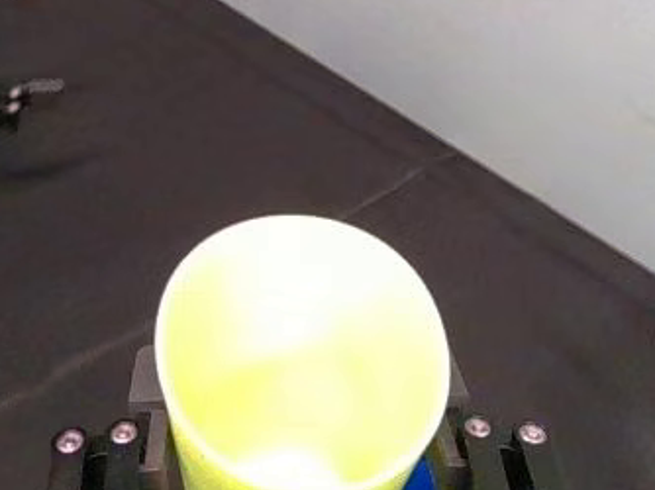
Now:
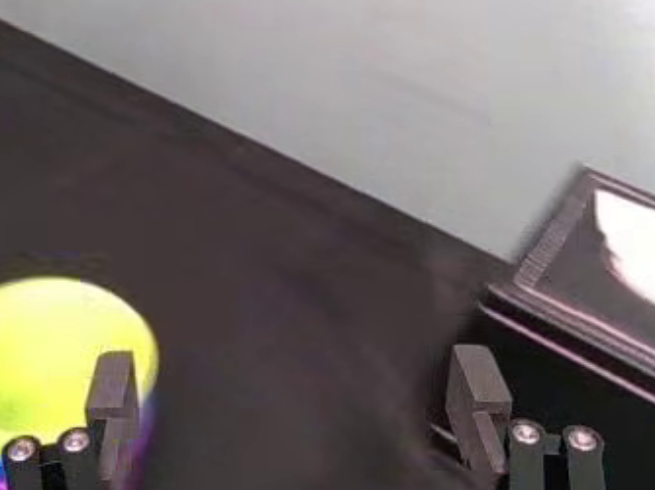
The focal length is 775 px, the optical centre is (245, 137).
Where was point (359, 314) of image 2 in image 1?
[647, 410]
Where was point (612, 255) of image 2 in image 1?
out of view
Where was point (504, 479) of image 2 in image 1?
on the gripper
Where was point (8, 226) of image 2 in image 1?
hidden
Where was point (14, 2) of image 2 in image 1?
[268, 0]
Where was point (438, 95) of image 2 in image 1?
out of view
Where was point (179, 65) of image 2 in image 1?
[430, 81]
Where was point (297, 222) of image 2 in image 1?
[577, 293]
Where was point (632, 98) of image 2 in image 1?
out of view
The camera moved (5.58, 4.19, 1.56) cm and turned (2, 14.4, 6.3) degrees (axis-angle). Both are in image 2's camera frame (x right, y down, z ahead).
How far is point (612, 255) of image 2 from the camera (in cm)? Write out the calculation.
Match in image 1: out of view, so can't triangulate
Estimated depth: about 32.2 cm
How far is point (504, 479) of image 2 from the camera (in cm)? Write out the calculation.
Match in image 1: it moves with the camera, so can't triangulate
Estimated depth: about 14.8 cm
